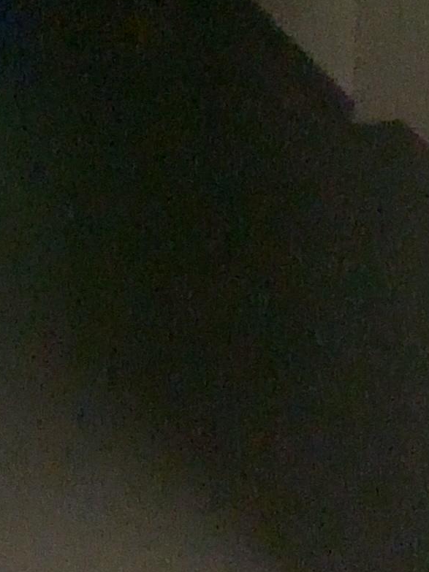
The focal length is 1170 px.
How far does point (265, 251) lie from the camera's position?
3.27 meters

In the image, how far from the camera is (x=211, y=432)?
8.25ft

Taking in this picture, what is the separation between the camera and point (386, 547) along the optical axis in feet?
7.14

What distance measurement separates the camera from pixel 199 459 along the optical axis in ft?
7.97

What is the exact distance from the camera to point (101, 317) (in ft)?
9.73

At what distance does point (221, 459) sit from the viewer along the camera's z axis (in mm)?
2426

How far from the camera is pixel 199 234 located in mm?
3382

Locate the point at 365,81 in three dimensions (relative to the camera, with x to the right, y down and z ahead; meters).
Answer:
(0.54, -0.74, 4.21)

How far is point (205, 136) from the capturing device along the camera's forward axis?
13.3 feet

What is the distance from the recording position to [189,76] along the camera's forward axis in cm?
462
